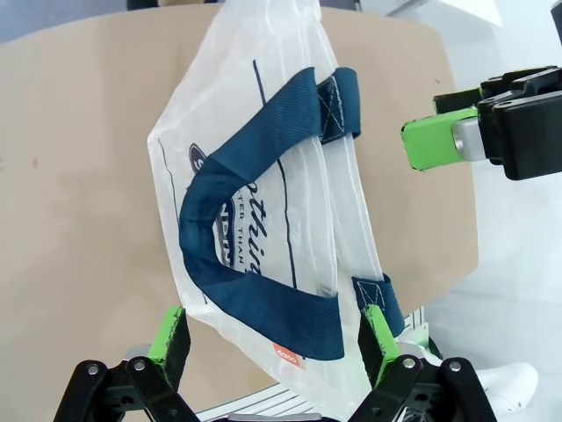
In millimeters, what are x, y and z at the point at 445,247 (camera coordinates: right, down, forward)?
(345, 44, 631)

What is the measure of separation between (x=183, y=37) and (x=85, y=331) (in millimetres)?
428

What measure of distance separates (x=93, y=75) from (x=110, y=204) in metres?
0.18

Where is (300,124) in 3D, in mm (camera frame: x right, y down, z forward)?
(7, -56, 166)

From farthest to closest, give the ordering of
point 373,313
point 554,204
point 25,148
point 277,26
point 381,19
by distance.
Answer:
point 554,204 → point 381,19 → point 25,148 → point 277,26 → point 373,313

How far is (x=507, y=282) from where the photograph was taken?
1048 mm

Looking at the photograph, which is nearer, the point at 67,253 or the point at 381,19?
the point at 67,253

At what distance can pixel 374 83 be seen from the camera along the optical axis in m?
0.52

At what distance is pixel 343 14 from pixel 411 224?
16.47 inches

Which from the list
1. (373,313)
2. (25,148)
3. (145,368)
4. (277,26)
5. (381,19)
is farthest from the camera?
(381,19)

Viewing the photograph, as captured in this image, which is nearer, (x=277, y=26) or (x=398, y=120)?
(x=277, y=26)

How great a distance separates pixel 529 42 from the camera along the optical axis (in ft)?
2.45

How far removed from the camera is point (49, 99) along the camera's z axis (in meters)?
0.31

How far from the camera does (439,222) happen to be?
616 millimetres

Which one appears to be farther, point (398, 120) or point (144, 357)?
point (398, 120)

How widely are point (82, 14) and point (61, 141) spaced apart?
3.713ft

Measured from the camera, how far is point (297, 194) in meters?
0.20

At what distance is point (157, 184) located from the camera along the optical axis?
0.38 metres

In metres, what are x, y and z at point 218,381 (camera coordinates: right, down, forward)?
(-0.104, 0.231, 0.432)

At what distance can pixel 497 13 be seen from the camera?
76.1 centimetres

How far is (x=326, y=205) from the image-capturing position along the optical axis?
0.574ft

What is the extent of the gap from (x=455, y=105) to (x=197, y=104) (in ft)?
0.71

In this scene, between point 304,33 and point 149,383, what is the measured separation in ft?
0.60
